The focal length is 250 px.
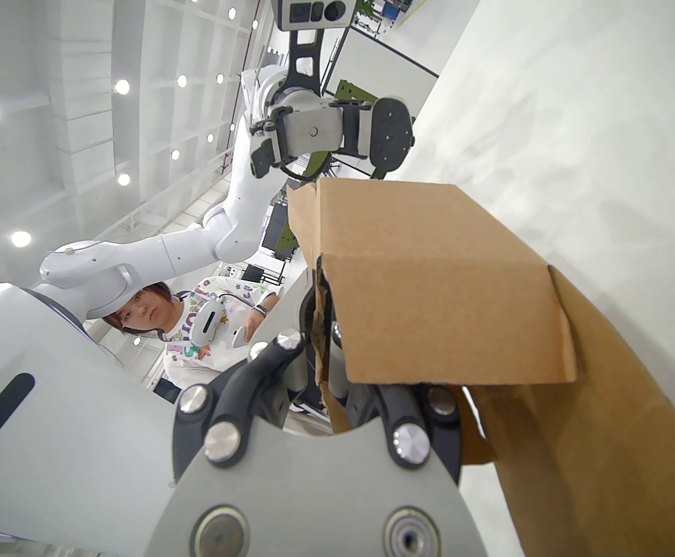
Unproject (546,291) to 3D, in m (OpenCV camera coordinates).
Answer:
(0.068, 0.009, 0.078)

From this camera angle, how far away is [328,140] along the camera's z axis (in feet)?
0.799

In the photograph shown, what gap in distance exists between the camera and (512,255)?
0.282 feet

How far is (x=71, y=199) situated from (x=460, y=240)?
5.160 meters

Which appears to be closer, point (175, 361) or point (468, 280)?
point (468, 280)

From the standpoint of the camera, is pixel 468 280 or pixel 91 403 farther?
pixel 91 403

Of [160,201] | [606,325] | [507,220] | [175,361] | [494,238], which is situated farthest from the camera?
[160,201]

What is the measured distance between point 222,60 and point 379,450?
6742mm

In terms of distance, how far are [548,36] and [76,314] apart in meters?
0.710

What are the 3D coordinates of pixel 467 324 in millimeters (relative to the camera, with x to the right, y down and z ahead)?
(40, 18, 74)

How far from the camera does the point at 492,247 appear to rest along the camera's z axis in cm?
9.0

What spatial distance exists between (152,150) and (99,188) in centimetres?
111.1

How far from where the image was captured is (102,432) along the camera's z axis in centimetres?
29.9

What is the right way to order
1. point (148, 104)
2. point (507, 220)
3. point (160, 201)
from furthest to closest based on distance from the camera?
1. point (160, 201)
2. point (148, 104)
3. point (507, 220)

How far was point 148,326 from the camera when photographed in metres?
0.745

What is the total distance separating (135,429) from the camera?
334 millimetres

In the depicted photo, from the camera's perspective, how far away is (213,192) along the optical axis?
5.666m

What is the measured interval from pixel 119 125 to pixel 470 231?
557.4 cm

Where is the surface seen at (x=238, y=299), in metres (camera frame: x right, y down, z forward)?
(-0.340, 0.123, 0.881)

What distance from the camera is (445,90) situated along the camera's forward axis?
390 millimetres

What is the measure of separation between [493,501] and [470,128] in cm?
35.2

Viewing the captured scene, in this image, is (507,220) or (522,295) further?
(507,220)

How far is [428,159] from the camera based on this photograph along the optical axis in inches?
14.91
